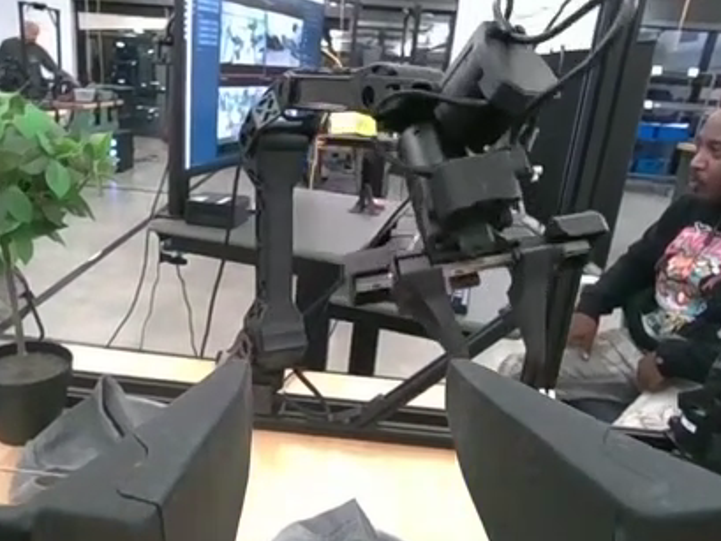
The 3D distance between pixel column 332, row 510 and pixel column 596, row 437 comes to 594 millimeters.
Comparing pixel column 443, row 432 and pixel column 332, row 510, the more distant object is pixel column 443, row 432.
The estimated distance from pixel column 191, row 406 to pixel column 143, row 16 is 5953 millimeters.
The distance from the camera to pixel column 300, row 163 comes out to 700 millimeters.
Pixel column 443, row 432 and pixel column 210, row 205 sit about 700 millimeters from each other.
The z-distance from the camera to pixel column 596, row 437 is 75 millimeters.
